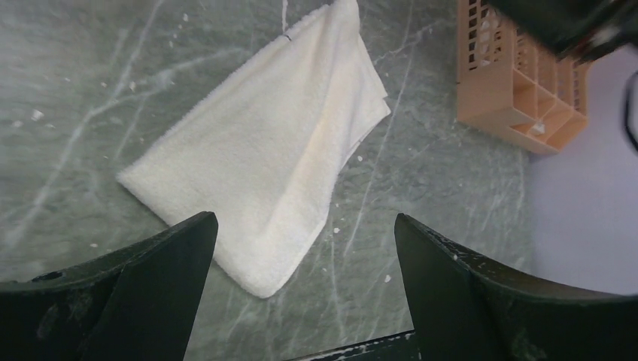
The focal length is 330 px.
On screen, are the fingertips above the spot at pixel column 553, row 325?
yes
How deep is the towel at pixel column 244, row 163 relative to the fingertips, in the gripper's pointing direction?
around 4.9 inches
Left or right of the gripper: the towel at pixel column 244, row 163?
left
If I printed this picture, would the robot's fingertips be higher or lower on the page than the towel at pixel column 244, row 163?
lower
